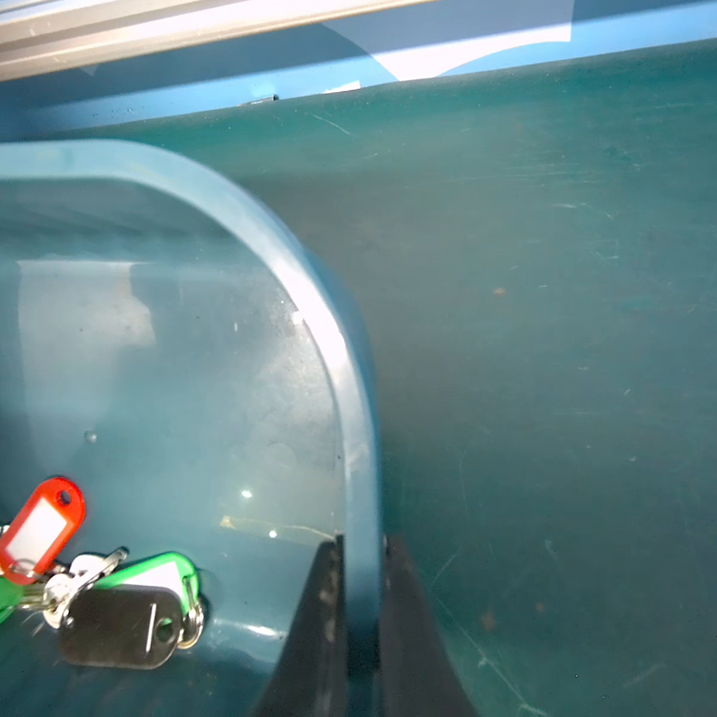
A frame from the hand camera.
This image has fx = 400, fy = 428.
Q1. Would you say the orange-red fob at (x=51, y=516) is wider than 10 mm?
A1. yes

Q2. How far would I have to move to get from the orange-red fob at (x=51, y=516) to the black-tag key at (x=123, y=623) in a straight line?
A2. The real-world distance between the orange-red fob at (x=51, y=516) and the black-tag key at (x=123, y=623) is approximately 45 mm.

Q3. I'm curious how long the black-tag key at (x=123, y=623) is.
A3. At full length, the black-tag key at (x=123, y=623) measures close to 45 mm.

